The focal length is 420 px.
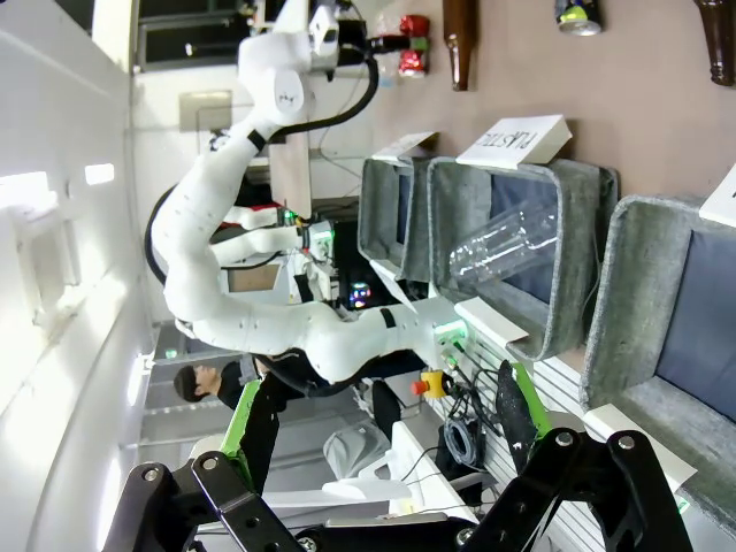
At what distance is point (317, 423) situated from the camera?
12.746ft

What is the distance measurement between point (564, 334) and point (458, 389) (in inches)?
25.27

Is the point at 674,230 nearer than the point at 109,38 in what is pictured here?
Yes

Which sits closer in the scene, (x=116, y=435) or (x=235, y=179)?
(x=235, y=179)

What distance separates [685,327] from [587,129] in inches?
10.05

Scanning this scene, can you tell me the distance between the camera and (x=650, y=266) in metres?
0.348

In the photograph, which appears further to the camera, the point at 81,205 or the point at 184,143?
the point at 184,143

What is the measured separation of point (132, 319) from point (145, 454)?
177.6cm

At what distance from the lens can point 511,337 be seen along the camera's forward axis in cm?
51.1

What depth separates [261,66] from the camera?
25.65 inches

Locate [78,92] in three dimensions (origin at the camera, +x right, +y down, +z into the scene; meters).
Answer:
(-2.585, -1.707, 2.846)

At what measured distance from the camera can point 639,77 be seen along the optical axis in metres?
0.342

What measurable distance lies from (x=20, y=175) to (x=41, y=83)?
0.797m

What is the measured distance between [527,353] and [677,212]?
24.4 cm

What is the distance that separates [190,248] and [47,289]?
239.8 centimetres

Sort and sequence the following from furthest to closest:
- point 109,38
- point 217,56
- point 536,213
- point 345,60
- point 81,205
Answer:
point 217,56 > point 109,38 > point 81,205 > point 345,60 > point 536,213

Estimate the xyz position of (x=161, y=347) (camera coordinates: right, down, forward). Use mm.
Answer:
(-2793, 873, 5190)

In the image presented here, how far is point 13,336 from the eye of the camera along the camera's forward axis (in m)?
1.700

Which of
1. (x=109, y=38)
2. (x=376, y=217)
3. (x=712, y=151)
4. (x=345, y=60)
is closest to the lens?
(x=712, y=151)

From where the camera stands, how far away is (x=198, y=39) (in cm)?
411.8

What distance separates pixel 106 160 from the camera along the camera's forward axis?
377.9 centimetres

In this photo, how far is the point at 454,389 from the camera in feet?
3.458

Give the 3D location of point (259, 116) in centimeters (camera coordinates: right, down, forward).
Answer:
(-19.6, -30.2, 70.4)
